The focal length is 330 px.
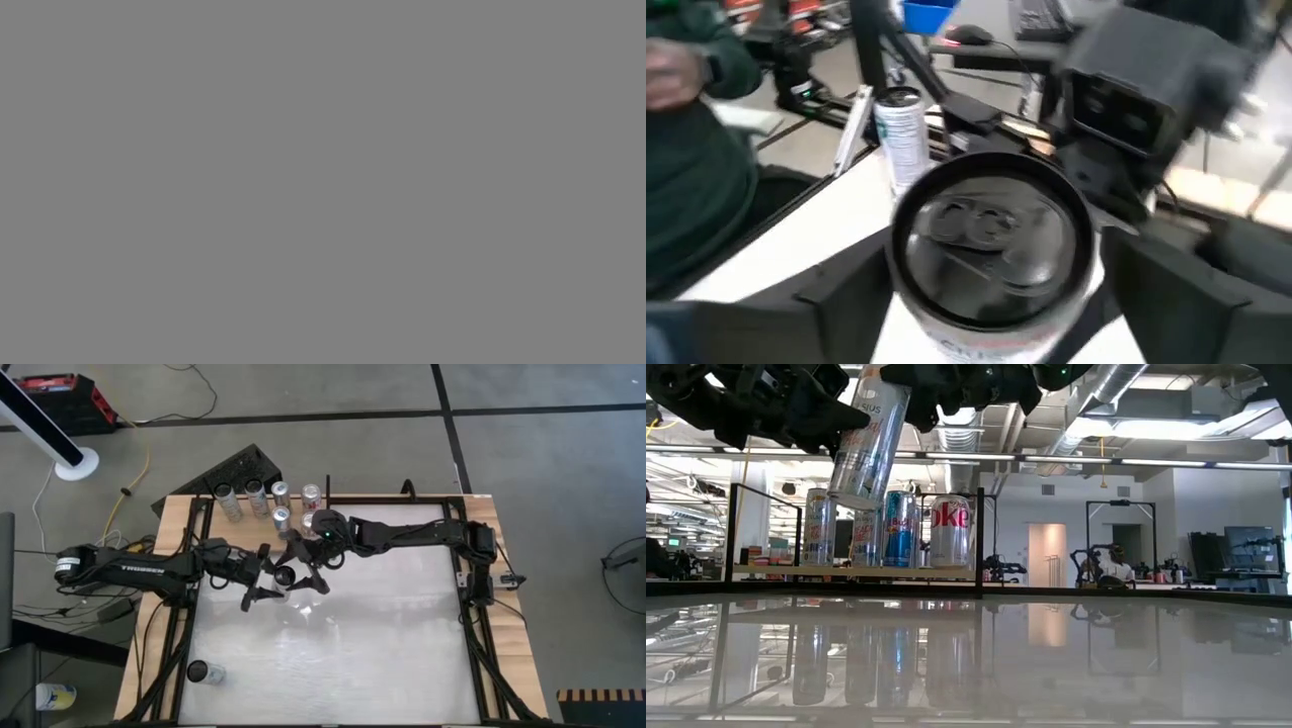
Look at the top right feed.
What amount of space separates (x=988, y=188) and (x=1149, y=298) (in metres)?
0.055

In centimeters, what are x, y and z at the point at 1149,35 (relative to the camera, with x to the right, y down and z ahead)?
(7.4, -6.2, 13.6)

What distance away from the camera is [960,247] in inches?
3.82

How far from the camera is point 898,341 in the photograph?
318mm

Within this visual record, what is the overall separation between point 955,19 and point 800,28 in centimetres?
51.0

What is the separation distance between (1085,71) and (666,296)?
461 mm

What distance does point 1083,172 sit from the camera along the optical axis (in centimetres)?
17.1

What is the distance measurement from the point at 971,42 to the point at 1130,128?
28.85 inches

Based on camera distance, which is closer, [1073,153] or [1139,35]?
[1139,35]

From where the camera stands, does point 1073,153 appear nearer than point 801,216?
Yes

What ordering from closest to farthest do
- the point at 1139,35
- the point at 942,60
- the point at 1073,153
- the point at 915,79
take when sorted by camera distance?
the point at 1139,35 → the point at 1073,153 → the point at 915,79 → the point at 942,60

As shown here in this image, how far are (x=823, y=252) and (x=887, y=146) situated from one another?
0.152 m

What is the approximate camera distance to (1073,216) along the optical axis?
10.0 centimetres

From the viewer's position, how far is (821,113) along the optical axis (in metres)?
0.643

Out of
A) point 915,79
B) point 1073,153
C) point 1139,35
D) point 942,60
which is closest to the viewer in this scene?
point 1139,35

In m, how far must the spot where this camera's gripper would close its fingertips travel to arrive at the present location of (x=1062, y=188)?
0.025

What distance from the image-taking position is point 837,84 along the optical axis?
270.4 centimetres

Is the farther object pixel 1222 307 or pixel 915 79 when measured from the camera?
pixel 915 79

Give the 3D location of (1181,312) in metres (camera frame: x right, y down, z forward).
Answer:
(0.047, 0.029, 0.072)

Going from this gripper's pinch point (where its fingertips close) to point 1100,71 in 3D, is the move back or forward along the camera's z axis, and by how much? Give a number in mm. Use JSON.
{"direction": "forward", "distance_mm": 25}

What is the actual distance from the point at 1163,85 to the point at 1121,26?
1.38 inches

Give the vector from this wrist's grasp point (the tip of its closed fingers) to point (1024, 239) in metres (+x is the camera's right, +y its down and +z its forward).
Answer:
(0.005, -0.001, -0.012)

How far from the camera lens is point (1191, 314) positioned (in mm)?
70

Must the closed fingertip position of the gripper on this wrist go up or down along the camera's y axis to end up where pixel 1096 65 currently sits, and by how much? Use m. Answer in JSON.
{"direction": "up", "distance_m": 0.067}

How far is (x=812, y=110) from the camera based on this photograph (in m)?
0.648

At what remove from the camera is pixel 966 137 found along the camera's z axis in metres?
0.199

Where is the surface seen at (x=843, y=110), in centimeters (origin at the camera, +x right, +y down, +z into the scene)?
(-26.1, -14.7, 65.4)
